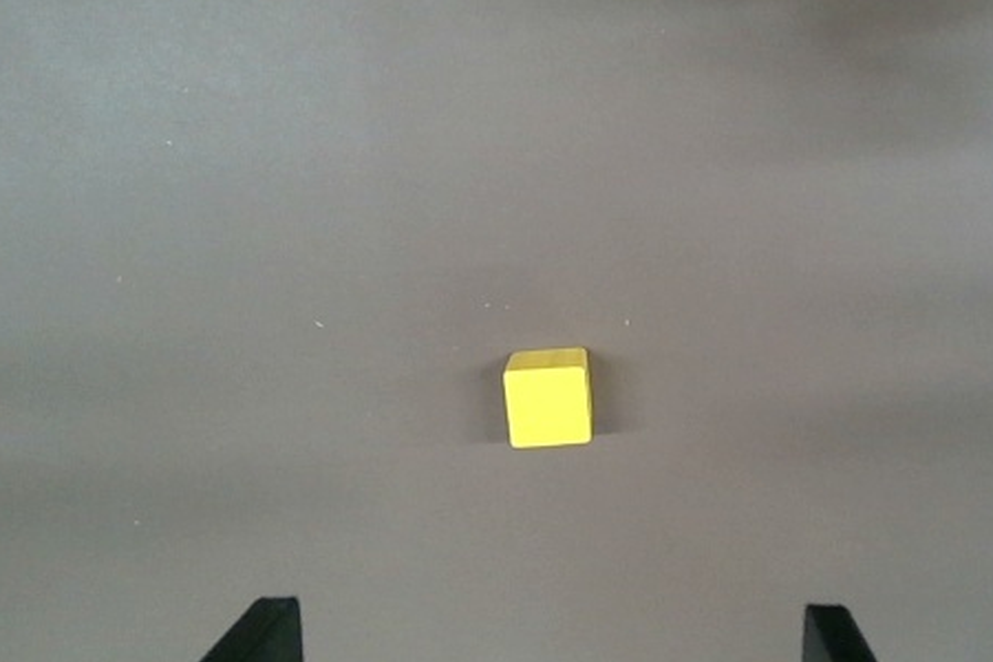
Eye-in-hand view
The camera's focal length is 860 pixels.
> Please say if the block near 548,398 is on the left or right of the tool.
left
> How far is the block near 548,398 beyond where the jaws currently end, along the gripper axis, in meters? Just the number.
0.348
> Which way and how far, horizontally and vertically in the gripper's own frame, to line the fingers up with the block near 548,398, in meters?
left 0.027, then down 0.031
